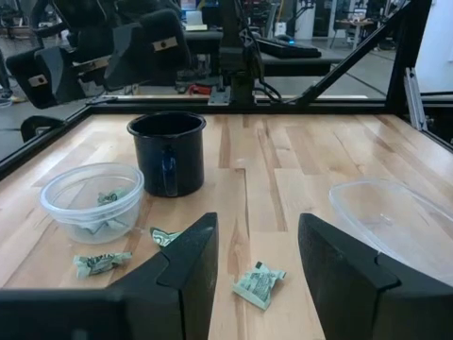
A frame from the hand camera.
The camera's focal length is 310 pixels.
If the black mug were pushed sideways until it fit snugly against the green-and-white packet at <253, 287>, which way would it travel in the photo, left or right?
right
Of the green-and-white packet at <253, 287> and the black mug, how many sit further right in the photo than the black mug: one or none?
one
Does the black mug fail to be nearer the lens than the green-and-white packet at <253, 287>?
yes
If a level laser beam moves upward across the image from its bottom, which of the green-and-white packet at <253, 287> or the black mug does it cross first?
the green-and-white packet
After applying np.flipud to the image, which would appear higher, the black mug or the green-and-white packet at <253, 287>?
the green-and-white packet
